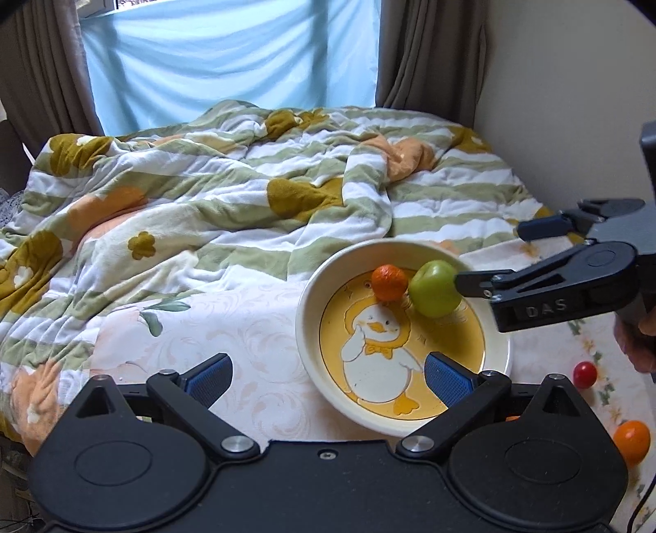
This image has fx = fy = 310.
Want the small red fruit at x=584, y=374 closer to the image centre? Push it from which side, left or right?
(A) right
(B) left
(A) right
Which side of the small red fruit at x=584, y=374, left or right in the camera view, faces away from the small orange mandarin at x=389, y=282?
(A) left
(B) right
(B) right
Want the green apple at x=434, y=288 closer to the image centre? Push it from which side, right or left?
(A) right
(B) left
(A) right
